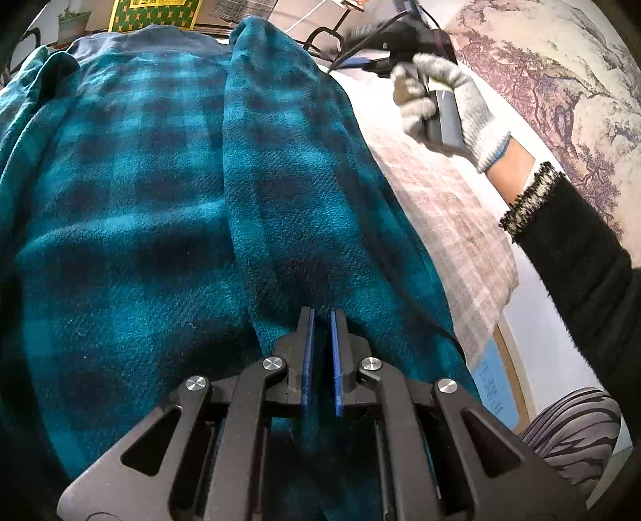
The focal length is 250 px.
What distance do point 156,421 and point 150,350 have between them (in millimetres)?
52

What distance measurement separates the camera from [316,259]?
13.8 cm

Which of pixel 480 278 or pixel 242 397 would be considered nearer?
pixel 242 397

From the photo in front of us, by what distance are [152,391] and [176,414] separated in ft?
0.143

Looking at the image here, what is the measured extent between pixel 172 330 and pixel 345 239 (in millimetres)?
108

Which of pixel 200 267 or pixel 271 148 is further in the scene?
pixel 271 148

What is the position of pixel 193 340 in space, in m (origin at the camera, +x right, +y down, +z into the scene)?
(-0.060, 0.039, 0.100)

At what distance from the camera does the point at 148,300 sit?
99 mm

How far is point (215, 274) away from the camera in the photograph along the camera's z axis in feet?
0.394

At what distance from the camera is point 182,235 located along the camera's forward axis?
12.1cm

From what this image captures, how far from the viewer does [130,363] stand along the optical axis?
0.081 metres

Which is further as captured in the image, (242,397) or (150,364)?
(150,364)

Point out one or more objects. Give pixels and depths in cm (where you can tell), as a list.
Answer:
- grey knit glove (477, 120)
- pale brown checked cloth (449, 217): 32.0 cm
- black sleeve (577, 257)

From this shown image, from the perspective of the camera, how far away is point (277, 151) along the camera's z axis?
16.4 cm

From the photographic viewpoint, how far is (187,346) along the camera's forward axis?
9.7 centimetres

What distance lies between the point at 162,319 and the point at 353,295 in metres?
0.101

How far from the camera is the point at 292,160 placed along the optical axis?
164mm

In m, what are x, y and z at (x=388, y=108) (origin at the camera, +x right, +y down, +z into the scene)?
(0.164, -0.369, 0.530)
